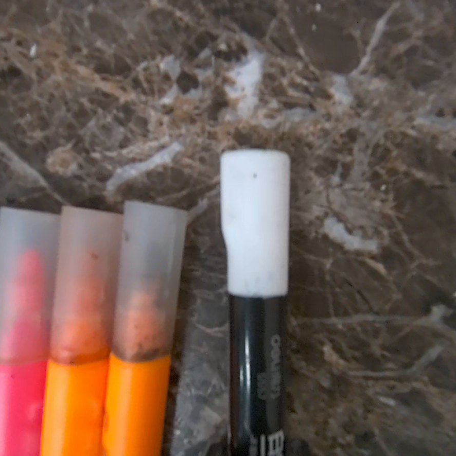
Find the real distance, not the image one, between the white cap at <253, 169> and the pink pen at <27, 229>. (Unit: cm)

5.8cm.

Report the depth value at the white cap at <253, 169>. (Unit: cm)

7.8cm.

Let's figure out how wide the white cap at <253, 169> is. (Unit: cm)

1.6cm.

